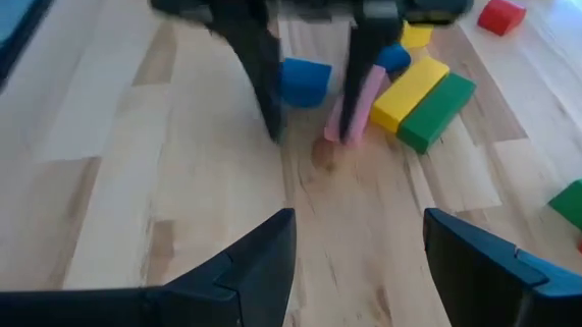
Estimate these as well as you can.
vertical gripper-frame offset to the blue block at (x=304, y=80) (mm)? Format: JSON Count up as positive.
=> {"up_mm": 27}
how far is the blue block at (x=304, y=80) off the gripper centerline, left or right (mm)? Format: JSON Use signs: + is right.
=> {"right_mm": -31}
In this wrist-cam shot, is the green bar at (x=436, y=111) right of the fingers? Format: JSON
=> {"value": true}
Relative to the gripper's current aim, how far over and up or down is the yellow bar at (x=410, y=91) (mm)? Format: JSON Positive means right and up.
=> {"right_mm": 48, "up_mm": 20}
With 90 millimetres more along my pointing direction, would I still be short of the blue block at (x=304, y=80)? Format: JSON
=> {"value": true}
